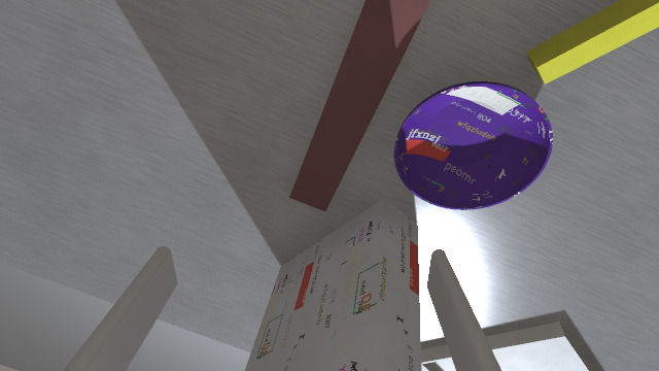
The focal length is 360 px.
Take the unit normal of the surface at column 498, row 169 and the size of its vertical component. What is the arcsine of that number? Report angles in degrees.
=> 50 deg
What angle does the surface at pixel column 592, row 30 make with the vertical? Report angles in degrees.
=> 0 deg
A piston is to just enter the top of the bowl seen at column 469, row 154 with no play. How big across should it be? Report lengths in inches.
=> 3.3 inches
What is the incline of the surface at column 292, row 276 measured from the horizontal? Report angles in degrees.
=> 90 deg
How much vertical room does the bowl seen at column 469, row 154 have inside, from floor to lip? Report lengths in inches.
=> 0.9 inches
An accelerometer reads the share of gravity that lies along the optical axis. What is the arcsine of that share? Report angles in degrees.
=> 50 deg
